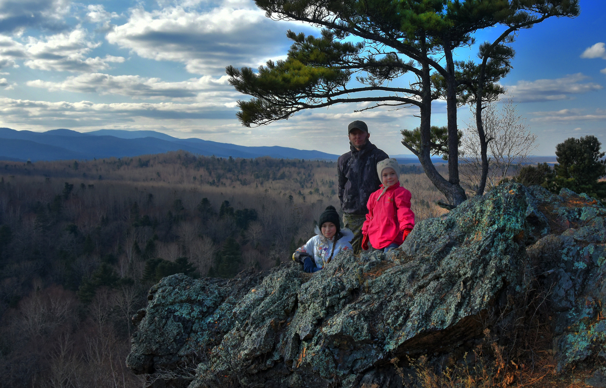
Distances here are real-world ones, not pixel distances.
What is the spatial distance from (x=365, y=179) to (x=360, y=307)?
2418mm

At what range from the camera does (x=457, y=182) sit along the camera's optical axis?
27.8 ft

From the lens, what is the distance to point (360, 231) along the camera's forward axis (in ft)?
17.8

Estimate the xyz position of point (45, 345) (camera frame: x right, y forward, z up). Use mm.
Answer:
(-23175, 33125, -13624)

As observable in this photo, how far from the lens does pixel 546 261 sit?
11.0ft

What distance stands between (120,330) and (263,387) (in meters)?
34.5

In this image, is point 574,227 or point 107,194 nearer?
point 574,227

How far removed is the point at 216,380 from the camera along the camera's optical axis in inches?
134

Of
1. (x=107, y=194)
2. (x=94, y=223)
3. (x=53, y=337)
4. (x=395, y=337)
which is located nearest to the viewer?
(x=395, y=337)

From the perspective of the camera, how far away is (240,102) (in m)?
8.07

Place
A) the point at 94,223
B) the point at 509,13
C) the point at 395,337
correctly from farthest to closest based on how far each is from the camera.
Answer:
the point at 94,223 → the point at 509,13 → the point at 395,337

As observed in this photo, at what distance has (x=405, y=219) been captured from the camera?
403 centimetres

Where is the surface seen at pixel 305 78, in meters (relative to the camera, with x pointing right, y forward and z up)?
(0.06, 7.55, 2.37)

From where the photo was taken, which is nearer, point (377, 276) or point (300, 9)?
point (377, 276)

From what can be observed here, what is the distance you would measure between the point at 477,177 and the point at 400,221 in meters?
15.5

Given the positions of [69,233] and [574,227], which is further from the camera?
[69,233]

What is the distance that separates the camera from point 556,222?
4191 millimetres

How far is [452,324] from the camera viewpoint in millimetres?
2865

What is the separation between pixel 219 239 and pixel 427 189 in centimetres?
3883

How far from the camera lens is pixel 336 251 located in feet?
14.6

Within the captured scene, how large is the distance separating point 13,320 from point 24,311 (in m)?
1.16

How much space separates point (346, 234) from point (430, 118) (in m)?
5.25

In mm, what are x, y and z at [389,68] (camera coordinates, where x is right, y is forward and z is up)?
(2127, 9109, 3091)
